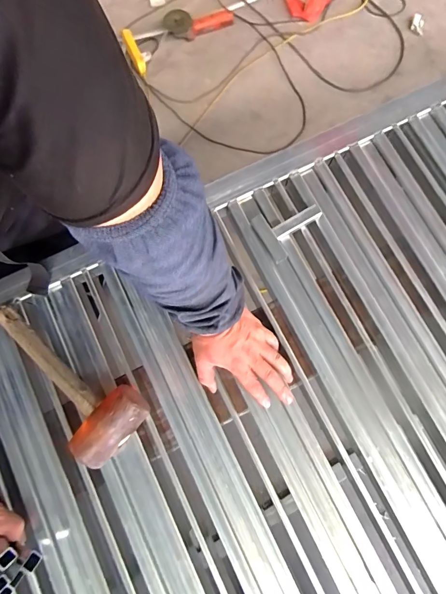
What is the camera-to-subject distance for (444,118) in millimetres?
667

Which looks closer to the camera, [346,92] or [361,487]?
[361,487]

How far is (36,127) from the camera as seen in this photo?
0.651ft

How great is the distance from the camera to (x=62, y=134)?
8.04 inches

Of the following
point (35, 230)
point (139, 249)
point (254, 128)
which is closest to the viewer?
point (139, 249)

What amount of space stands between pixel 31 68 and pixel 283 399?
0.491 m

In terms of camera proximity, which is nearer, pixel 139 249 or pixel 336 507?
pixel 139 249

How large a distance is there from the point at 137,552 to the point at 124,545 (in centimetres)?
2.4

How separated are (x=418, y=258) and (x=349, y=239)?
120 millimetres

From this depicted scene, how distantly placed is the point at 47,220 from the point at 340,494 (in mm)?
664

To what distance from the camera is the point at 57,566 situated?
1.782 ft

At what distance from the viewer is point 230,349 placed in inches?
20.87

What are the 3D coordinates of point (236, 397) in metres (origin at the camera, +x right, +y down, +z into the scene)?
(0.022, 0.167, 0.601)

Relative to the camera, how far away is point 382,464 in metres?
0.546

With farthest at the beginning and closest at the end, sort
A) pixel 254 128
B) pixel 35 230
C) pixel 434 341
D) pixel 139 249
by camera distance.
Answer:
1. pixel 254 128
2. pixel 35 230
3. pixel 434 341
4. pixel 139 249

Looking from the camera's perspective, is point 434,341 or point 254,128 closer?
point 434,341

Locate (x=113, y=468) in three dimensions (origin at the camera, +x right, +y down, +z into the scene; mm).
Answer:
(-169, 265, 555)

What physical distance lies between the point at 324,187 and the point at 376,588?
2.059ft

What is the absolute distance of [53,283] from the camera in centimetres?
61.9

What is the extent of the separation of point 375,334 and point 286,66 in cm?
148.4

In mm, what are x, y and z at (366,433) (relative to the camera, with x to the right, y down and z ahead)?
(219, 208, 550)

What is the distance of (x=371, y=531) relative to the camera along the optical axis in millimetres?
524

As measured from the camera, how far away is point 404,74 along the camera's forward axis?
154.5 centimetres
